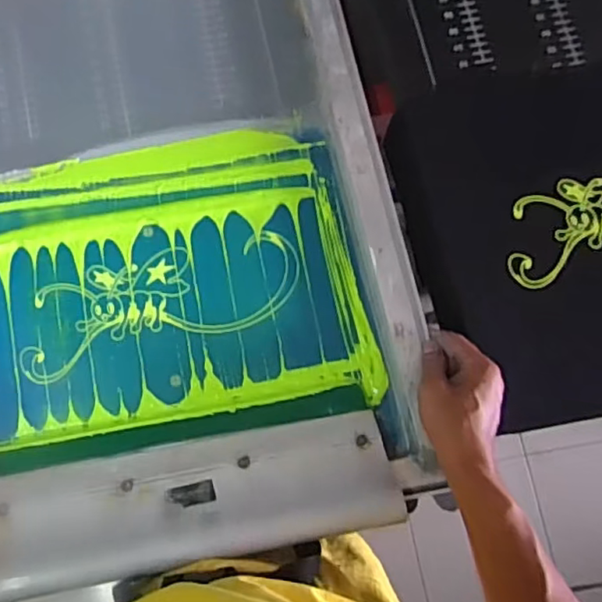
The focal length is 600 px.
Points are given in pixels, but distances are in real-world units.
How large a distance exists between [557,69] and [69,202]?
20.65 inches

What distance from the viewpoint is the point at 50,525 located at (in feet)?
1.56

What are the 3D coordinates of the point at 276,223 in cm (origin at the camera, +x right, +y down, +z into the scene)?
(-2.9, -7.7, 59.9)

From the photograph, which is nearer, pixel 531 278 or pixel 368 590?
pixel 368 590

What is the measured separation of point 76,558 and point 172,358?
18.9 cm

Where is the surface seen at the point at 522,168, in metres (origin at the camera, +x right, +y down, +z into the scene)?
(0.214, -0.132, 0.639)

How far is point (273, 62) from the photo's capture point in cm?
63.9

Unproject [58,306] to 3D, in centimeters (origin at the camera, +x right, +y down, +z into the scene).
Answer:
(-23.3, 0.5, 54.7)

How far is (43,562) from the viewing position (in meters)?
0.46

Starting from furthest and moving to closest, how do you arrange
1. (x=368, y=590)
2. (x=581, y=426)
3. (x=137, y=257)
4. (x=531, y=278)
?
(x=581, y=426), (x=531, y=278), (x=137, y=257), (x=368, y=590)

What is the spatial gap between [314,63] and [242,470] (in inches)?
16.05

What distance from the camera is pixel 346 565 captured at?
0.55 metres

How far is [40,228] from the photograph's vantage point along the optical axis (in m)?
0.56

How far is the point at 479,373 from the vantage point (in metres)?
0.52

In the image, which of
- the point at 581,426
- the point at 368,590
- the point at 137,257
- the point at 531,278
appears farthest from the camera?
the point at 581,426

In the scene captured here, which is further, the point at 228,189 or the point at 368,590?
the point at 228,189

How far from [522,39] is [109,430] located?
1.907ft

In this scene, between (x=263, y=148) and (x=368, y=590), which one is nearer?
(x=368, y=590)

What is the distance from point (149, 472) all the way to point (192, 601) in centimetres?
14.5

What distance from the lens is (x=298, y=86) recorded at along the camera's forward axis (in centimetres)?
63.5

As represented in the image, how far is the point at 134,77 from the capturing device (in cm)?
60.9

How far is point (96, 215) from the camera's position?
572mm

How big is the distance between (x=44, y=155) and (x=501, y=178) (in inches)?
18.17
